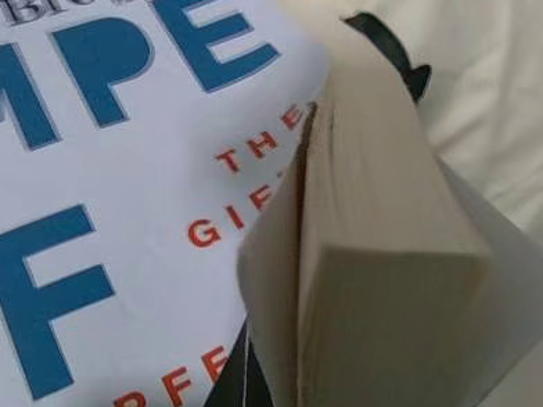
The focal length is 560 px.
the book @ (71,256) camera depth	123mm
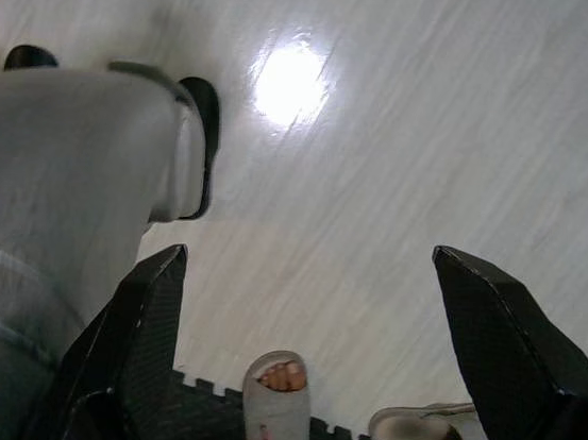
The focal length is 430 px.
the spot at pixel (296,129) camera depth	552mm
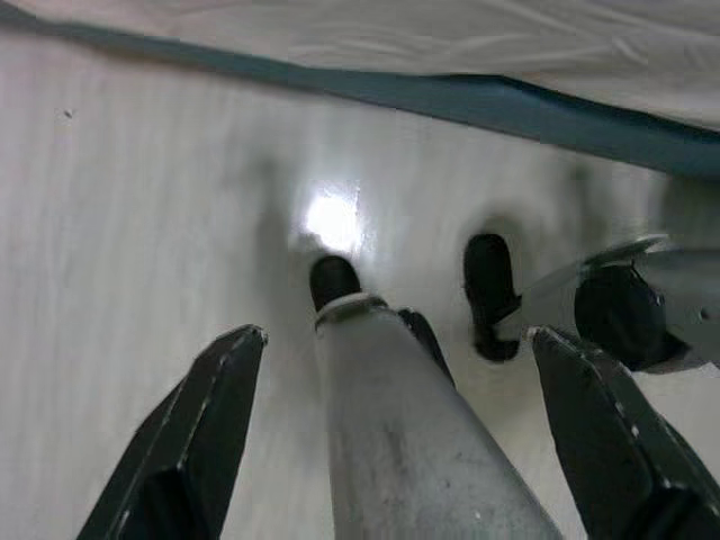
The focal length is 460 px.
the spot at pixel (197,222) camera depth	606mm
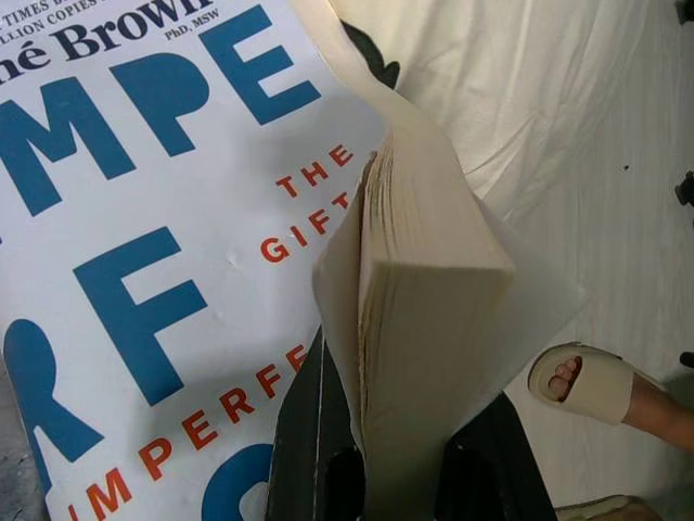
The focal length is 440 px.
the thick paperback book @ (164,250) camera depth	116mm
